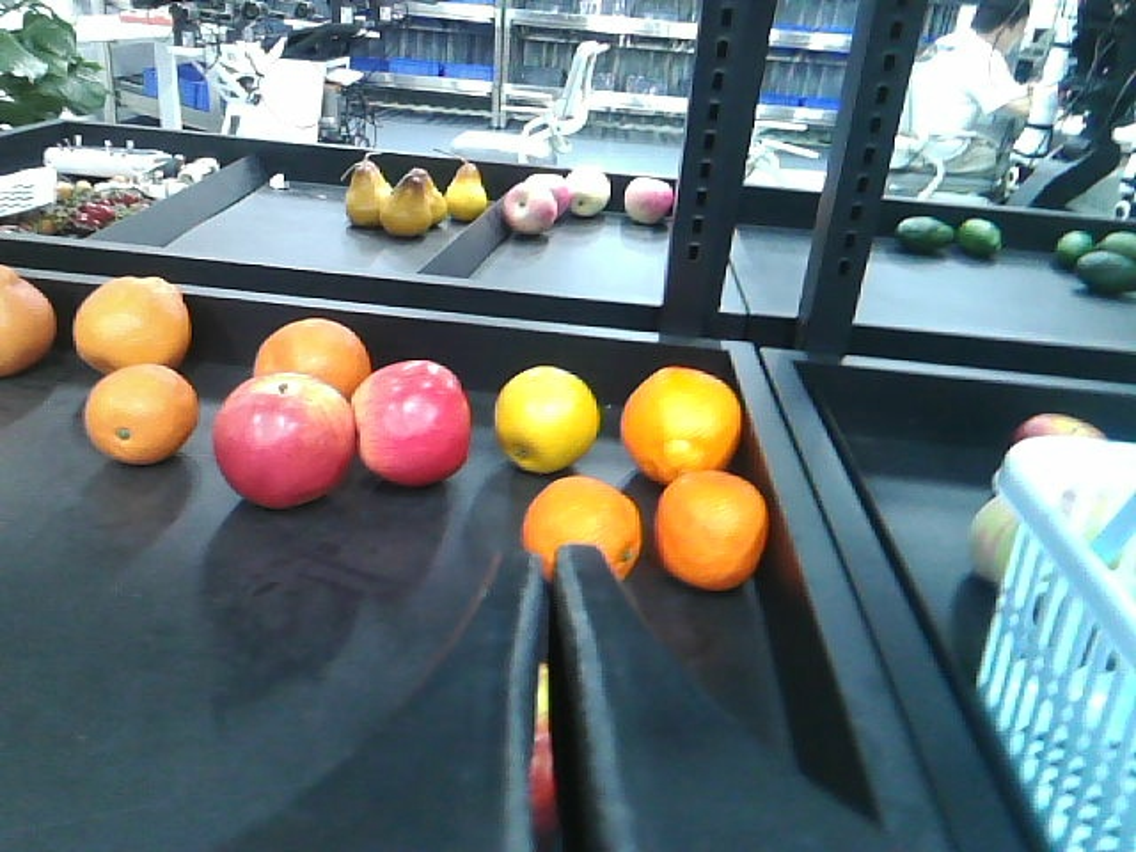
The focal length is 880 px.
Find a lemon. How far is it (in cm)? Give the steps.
Position in the image: (545, 416)
Opposite edges: (547, 366), (547, 473)
Size in pixels = 473 - 366 = 107 px
True size: about 8.4 cm
Distance from the camera = focal length * true size / size in pixels = 880 * 8.4 / 107 = 69.1 cm
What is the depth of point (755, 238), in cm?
147.9
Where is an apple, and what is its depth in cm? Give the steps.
Position in the image: (286, 425)
Opposite edges: (213, 441), (354, 441)
Size in pixels = 354 - 213 = 141 px
True size: about 9.3 cm
Distance from the camera = focal length * true size / size in pixels = 880 * 9.3 / 141 = 58.0 cm
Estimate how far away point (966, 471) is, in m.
0.784
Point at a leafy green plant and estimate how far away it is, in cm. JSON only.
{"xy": [48, 78], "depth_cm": 234.9}
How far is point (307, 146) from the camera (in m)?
1.592
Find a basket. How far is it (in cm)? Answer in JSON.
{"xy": [1058, 657], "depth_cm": 40.3}
